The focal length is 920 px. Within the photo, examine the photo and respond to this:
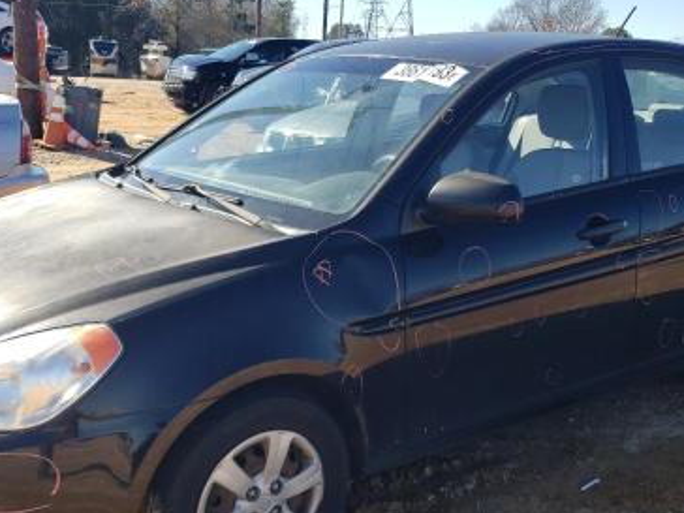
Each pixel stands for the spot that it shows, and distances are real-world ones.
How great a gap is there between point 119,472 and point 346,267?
959 mm

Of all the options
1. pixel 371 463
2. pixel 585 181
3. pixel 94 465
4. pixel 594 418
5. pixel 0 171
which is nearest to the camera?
pixel 94 465

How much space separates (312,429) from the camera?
2891mm

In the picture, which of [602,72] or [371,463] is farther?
[602,72]

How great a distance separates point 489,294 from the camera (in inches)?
129

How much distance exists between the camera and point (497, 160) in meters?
3.47

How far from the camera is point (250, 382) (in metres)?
2.73

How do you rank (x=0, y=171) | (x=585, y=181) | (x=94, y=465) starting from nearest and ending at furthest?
(x=94, y=465) → (x=585, y=181) → (x=0, y=171)

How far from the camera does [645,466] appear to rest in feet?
13.0

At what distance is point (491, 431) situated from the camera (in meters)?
3.50

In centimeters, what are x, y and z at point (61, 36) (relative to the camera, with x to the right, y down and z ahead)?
(-1638, -1276, 5480)

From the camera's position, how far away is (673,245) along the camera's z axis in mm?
3905

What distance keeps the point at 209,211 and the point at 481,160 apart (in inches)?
40.0

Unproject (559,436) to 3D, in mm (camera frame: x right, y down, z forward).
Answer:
(1003, 833, 4192)

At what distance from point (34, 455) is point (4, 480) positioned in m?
0.11

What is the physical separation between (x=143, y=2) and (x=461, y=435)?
194ft

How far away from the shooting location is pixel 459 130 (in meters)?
3.35

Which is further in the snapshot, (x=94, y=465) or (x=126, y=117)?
(x=126, y=117)

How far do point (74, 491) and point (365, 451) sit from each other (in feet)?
3.28

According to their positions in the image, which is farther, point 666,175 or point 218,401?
point 666,175

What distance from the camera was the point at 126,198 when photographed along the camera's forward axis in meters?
3.64

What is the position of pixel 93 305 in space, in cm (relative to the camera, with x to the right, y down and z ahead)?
(-73, 14, 269)

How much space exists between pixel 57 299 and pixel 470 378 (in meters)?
1.46
